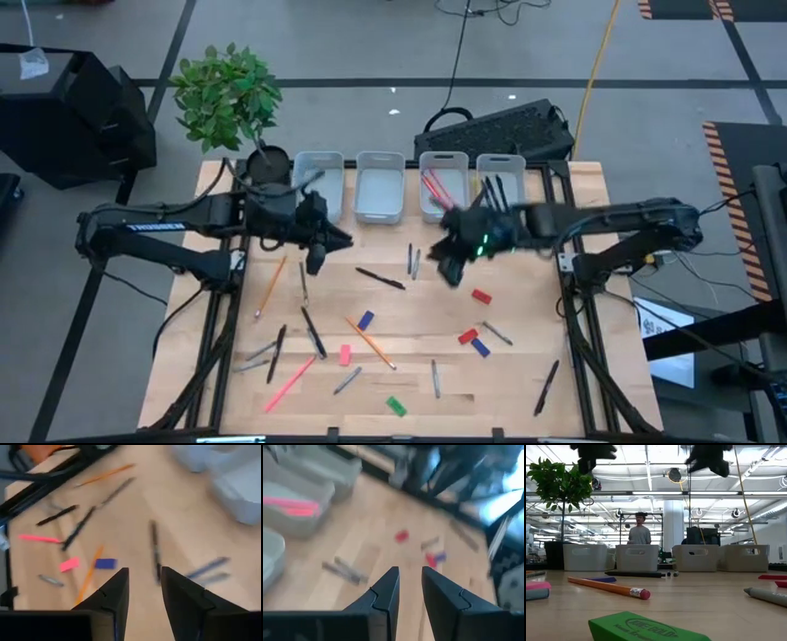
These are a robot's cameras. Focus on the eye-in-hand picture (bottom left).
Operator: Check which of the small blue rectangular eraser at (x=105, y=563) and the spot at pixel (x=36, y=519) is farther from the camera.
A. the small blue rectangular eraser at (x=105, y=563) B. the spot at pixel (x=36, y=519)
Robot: B.
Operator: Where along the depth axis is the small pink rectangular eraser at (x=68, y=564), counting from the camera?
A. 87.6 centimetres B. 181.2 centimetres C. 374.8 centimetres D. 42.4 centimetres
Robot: D.
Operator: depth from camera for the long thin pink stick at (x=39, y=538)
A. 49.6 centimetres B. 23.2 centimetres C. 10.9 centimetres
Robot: A.
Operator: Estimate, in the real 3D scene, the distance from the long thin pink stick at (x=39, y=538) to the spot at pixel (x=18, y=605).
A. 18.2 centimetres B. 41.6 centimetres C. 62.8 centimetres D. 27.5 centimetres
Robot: A.
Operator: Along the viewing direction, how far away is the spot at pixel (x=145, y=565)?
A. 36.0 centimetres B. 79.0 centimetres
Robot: A.
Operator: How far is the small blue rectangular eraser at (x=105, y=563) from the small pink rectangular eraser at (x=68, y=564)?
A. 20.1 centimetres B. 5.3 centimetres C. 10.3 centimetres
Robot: C.
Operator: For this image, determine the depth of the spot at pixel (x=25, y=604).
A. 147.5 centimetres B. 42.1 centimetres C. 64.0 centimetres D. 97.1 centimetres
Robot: B.
